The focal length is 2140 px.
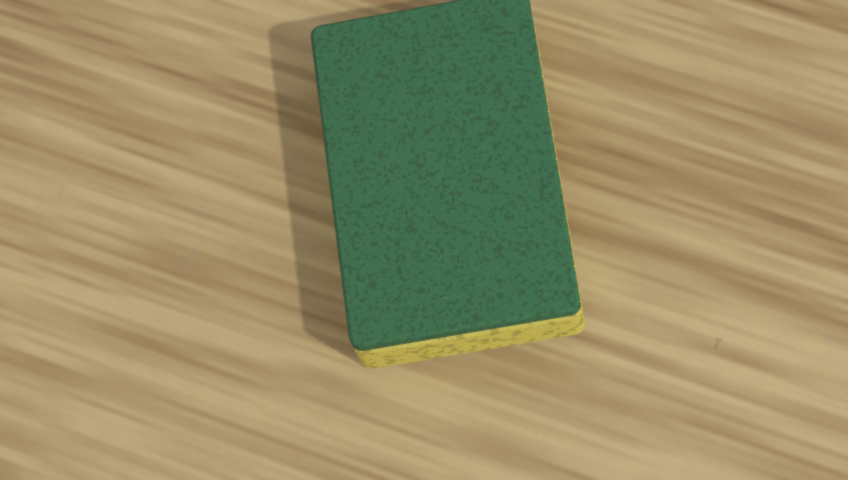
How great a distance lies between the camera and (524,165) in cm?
60.1

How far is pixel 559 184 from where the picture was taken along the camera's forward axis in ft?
1.96

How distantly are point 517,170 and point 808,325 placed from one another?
9.2 centimetres

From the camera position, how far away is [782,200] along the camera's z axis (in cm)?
61.3

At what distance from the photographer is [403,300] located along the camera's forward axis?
592mm

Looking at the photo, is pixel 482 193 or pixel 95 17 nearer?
pixel 482 193

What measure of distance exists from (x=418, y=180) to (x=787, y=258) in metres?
0.11

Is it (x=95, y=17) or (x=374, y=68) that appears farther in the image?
(x=95, y=17)

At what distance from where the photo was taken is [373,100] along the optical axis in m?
0.61

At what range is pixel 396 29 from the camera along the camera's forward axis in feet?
2.04

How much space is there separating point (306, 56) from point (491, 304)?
109 millimetres

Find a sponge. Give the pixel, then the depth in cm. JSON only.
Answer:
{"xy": [444, 182], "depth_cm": 60.2}

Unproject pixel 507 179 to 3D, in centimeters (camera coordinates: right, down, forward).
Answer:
(2.3, -1.7, 60.0)

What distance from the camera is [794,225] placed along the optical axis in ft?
2.00

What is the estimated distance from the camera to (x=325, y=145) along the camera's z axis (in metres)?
0.61

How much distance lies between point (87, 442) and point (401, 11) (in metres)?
0.15

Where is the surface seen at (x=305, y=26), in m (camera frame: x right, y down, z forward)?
(-0.036, -0.065, 0.652)
